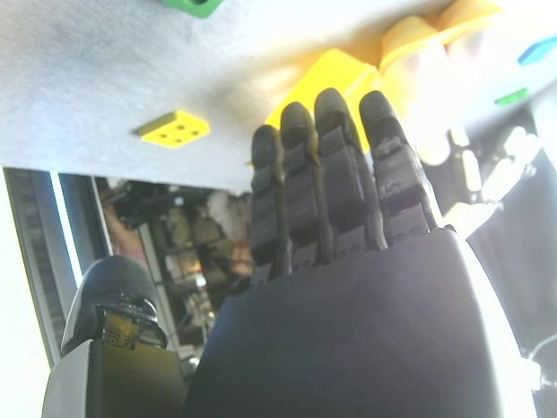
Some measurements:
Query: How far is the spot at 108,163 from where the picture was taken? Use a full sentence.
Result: The image puts the spot at 108,163 at a depth of 11.5 inches.
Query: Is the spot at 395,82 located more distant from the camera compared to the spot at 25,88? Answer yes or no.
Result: Yes
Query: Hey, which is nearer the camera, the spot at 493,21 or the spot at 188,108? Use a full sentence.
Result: The nearer to the camera, of the spot at 493,21 and the spot at 188,108, is the spot at 493,21.
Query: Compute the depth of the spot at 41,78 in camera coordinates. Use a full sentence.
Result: The spot at 41,78 lies at roughly 6.7 inches from the camera.
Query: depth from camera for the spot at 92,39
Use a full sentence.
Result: The camera is separated from the spot at 92,39 by 6.1 inches.
